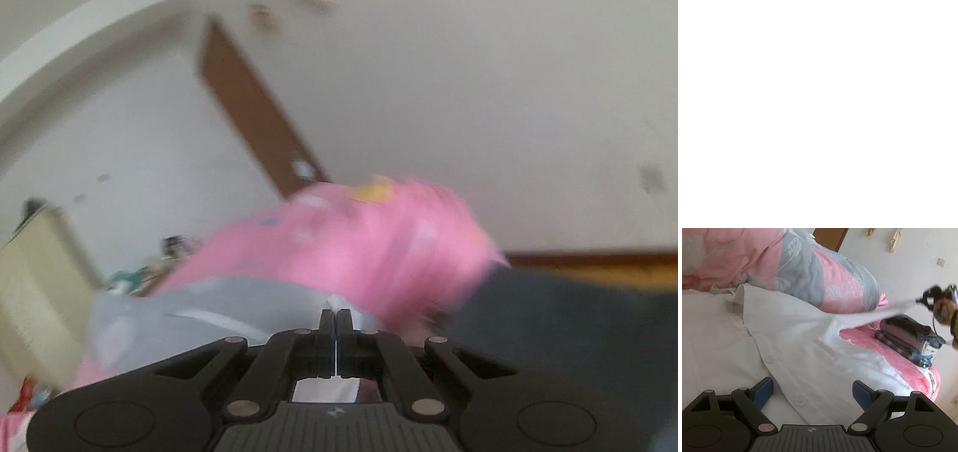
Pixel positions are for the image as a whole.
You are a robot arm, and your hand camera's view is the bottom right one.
Distance from camera to the pink floral quilt at (713, 245): does it exceed 6.7 inches? Return JSON.
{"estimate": true}
Which of the shirt at (713, 341) and the point at (882, 372) is at the front, depth-wise? Return JSON.
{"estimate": "shirt at (713, 341)"}
Of the point at (735, 339) and the point at (751, 406), which lies nearer to the camera? Return JSON.
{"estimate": "point at (751, 406)"}
need distance the shirt at (713, 341) to the pink floral quilt at (713, 245)
Report lengths in inches. Return JSON.
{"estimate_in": 9}
For the point at (935, 389) and the point at (911, 373), how much farther from the camera is the first in inches? Return JSON.
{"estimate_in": 5}
What's the distance to the point at (874, 267) from the camera position in inches? Return JSON.
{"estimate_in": 63}
How far is the point at (735, 339) from the point at (768, 232) in inches? Return JSON.
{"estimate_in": 10}
